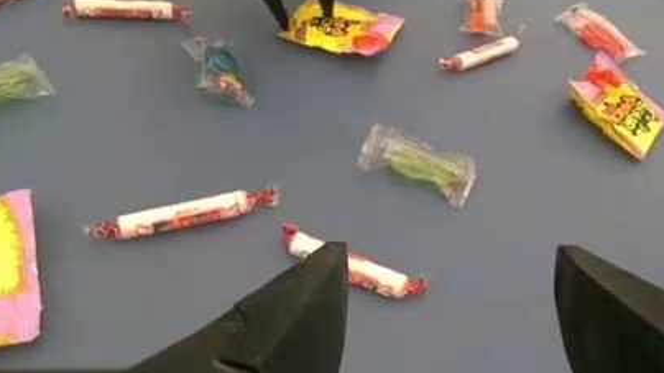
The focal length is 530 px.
How far is it, along the gripper's heading, from the fingertips to the yellow packet seen at (622,110) (cm)? Answer: 28.7
how much to nudge the hand left or right for the yellow packet seen at (622,110)
Give it in cm. Answer: 14.5 to the right
